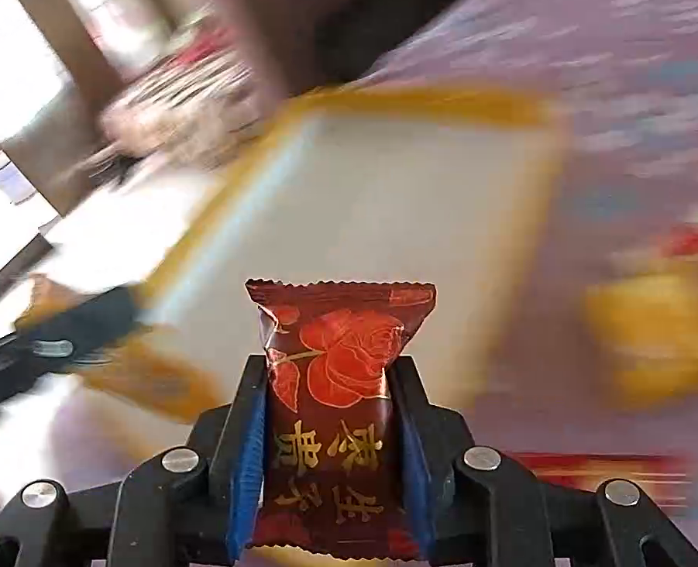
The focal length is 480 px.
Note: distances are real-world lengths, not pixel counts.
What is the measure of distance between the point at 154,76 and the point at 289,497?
2.79 meters

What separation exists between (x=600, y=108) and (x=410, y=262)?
19.5 cm

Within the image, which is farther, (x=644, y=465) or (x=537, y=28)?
(x=537, y=28)

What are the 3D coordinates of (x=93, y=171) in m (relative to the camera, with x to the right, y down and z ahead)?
(-1.701, -0.724, 2.784)

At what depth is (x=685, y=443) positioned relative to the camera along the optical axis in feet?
0.55

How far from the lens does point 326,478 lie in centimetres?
9.3

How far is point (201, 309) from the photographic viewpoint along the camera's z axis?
33.2cm

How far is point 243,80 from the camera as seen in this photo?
163.0 cm

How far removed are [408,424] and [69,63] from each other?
322.7 centimetres

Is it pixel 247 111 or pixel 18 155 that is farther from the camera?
pixel 18 155

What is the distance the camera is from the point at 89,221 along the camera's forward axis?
101.76 inches

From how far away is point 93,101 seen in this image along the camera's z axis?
2.62 m

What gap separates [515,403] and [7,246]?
10.293 feet

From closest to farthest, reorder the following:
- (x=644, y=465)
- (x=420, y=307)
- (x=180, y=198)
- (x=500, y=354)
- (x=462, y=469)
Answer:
(x=462, y=469) < (x=420, y=307) < (x=644, y=465) < (x=500, y=354) < (x=180, y=198)

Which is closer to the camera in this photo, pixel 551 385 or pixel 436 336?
pixel 551 385

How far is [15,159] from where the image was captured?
235.7 cm

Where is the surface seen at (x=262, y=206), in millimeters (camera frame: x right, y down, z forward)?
(-70, -62, 379)

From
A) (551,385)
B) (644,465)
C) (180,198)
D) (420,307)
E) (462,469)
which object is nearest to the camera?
(462,469)

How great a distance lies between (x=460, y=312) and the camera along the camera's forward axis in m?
0.26

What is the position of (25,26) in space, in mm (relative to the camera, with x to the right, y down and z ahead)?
(-1967, -1533, 2093)

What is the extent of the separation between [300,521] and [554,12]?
53.2 cm

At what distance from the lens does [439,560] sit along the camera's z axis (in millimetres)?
69

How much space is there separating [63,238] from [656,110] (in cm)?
309.8
